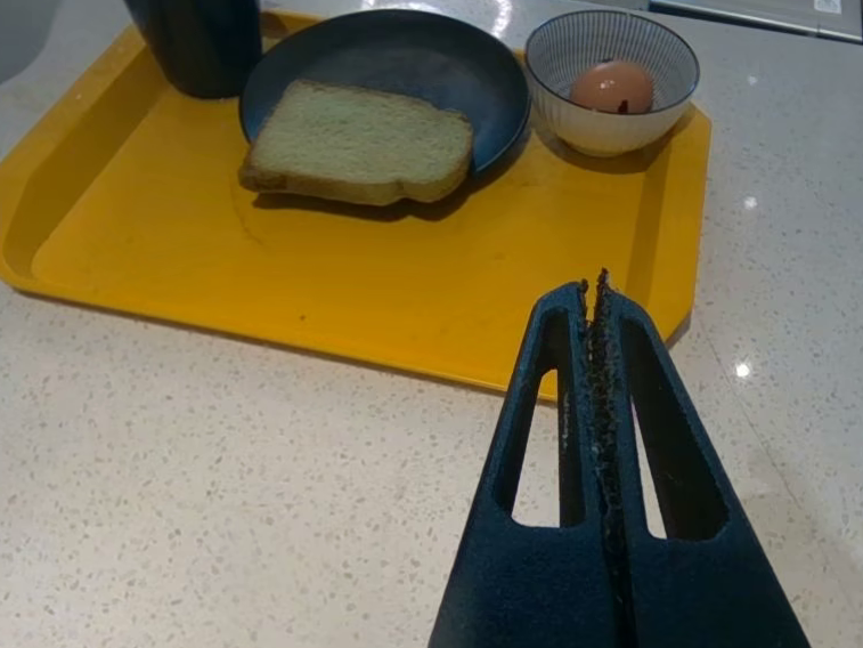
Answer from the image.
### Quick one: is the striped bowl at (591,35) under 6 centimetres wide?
no

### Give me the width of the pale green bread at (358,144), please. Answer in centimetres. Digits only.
13.6

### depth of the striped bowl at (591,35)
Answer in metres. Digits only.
0.510

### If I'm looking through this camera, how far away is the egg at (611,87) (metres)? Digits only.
0.491

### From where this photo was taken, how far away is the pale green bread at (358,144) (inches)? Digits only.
18.2

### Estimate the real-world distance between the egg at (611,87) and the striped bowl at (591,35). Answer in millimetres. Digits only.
49

